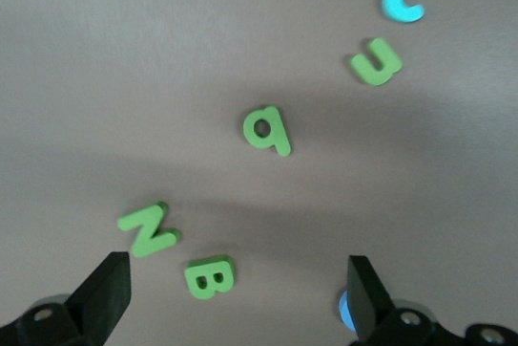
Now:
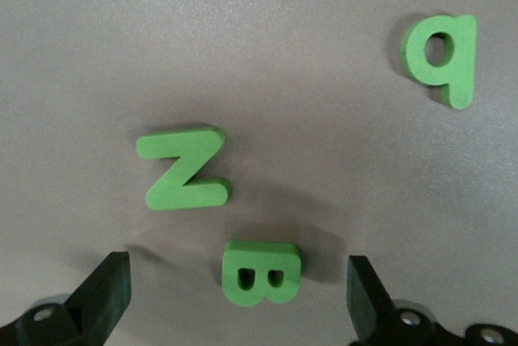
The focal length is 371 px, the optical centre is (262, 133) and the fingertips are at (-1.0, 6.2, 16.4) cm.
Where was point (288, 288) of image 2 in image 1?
[227, 281]
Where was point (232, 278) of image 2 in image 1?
[193, 284]
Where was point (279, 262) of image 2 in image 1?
[218, 267]
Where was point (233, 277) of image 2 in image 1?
[194, 283]
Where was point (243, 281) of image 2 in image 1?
[200, 284]
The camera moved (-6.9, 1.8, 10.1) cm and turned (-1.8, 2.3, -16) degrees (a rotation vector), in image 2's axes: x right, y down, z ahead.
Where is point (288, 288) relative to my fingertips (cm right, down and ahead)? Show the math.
In image 1: (227, 281)
Lens distortion: small
Corrected for the turn = (227, 281) rotated by (1.8, -2.3, 16) degrees = (175, 251)
Disparity in x = 175 − 288 = -113 px
Pixels from centre = 175 − 262 = -87 px
Depth = (focal length × move right − pixels from centre × move ahead) / disparity = (371 × (-6.9) − (-87) × 10.1) / (-113) = (-2559.9 − (-878.7)) / (-113) = -1681.2 / (-113) = 14.9 cm
Right of the camera = (x − centre x) × depth / focal length = (288 − 262) × 14.9 / 371 = 1.0 cm
Down from the camera = (y − centre y) × depth / focal length = (288 − 133) × 14.9 / 371 = 6.2 cm
From the fingertips = (right, down, depth) − fingertips = (1.0, 6.2, 14.9) − (-1.0, 6.2, 16.4) = (2.0, 0.0, -1.5) cm
Between the fingers? maybe
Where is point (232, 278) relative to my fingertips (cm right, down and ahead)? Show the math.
In image 1: (193, 284)
Lens distortion: small
Corrected for the turn = (193, 284) rotated by (1.8, -2.3, 16) degrees = (141, 245)
Disparity in x = 141 − 232 = -91 px
Pixels from centre = 141 − 262 = -121 px
Depth = (focal length × move right − pixels from centre × move ahead) / disparity = (371 × (-6.9) − (-121) × 10.1) / (-91) = (-2559.9 − (-1222.1)) / (-91) = -1337.8 / (-91) = 14.7 cm
Right of the camera = (x − centre x) × depth / focal length = (232 − 262) × 14.7 / 371 = -1.2 cm
Down from the camera = (y − centre y) × depth / focal length = (278 − 133) × 14.7 / 371 = 5.7 cm
From the fingertips = (right, down, depth) − fingertips = (-1.2, 5.7, 14.7) − (-1.0, 6.2, 16.4) = (-0.2, -0.5, -1.7) cm
Between the fingers? yes
